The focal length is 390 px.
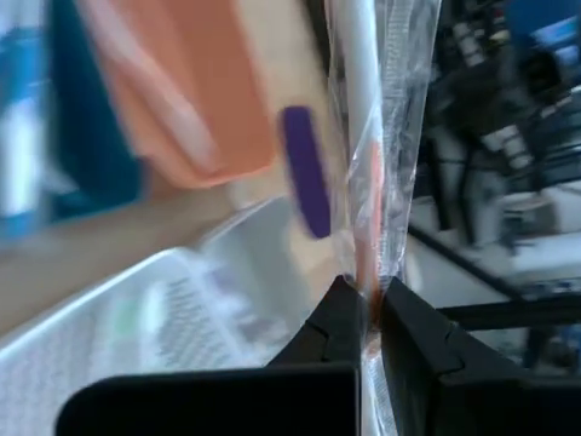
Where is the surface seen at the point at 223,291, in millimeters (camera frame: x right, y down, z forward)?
(-47, 52, 285)

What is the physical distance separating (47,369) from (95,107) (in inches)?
6.76

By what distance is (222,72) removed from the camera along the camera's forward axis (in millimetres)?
381

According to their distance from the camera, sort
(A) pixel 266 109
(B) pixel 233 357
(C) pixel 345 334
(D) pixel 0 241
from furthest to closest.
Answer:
(A) pixel 266 109 → (B) pixel 233 357 → (D) pixel 0 241 → (C) pixel 345 334

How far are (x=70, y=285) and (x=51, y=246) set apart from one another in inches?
1.13

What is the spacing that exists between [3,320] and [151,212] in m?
0.130

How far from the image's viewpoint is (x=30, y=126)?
21.6 centimetres

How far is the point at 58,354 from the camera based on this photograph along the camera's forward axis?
269 mm

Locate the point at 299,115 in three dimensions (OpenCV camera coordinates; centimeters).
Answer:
(1.4, -14.8, 57.2)

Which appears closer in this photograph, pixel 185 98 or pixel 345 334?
pixel 345 334

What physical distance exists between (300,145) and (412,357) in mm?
508

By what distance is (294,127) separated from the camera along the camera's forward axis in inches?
21.93

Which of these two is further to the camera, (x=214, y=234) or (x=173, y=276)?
(x=214, y=234)

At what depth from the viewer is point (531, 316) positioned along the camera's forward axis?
570 mm

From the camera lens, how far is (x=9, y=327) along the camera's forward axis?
0.254m

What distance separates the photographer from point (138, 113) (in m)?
0.352

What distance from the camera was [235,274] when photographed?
1.340 feet
